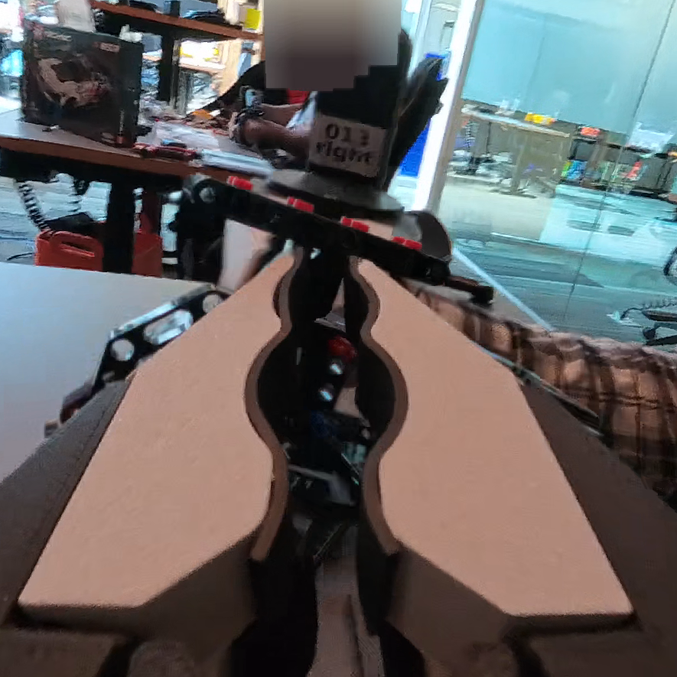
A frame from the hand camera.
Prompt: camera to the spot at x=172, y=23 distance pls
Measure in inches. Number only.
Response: 93.9

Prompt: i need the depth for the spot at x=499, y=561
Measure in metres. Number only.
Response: 0.069

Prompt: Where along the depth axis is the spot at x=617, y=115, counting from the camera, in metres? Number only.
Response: 3.121

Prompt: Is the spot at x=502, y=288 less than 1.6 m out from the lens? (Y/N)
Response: N

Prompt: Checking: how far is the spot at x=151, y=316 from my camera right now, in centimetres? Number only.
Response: 20.6

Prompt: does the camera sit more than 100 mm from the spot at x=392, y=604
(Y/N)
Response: N

